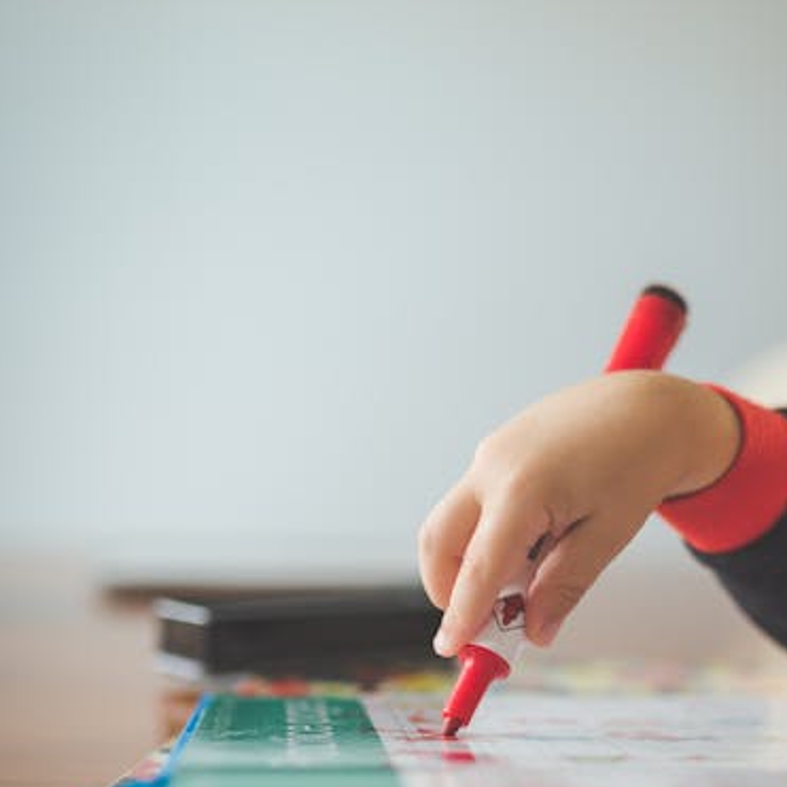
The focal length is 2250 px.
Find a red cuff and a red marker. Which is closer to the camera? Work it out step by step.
Red cuff: at (743, 484), depth ≈ 66.3 cm
Red marker: at (510, 605), depth ≈ 57.6 cm
Depths: 57.6 < 66.3
Closer: red marker
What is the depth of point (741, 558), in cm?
67.7
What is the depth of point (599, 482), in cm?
59.4
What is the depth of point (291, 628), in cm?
69.7
